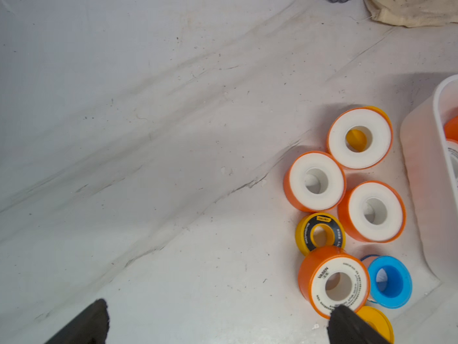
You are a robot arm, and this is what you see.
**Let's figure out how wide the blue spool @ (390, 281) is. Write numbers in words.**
Five centimetres

